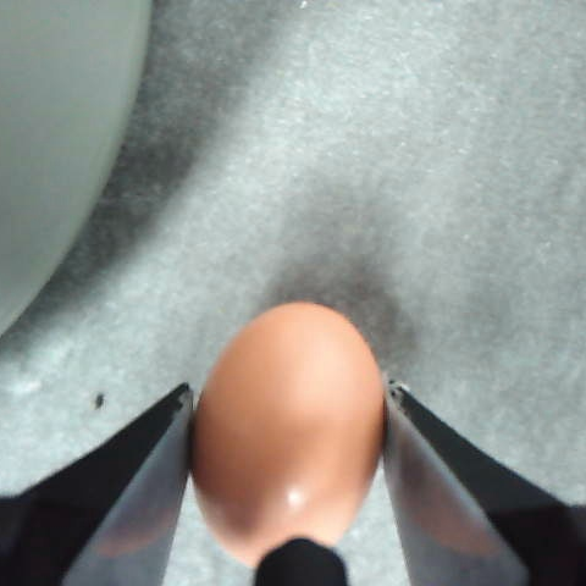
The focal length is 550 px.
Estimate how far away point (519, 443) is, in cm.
14.0
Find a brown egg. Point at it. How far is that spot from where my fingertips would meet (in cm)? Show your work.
Where the fingertips would meet: at (293, 397), depth ~ 13.4 cm
Brown egg: at (288, 430), depth ~ 10.6 cm
Ahead = object depth - fingertip depth = 10.6 - 13.4 = -2.8 cm
Right of the fingertips ~ -0.1 cm
Down from the fingertips ~ 0.1 cm
Distance = sqrt(ahead**2 + right**2 + down**2) = sqrt((-2.8)**2 + (-0.1)**2 + 0.1**2) = 2.8 cm
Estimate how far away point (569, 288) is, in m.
0.140
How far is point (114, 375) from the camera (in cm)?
15.2
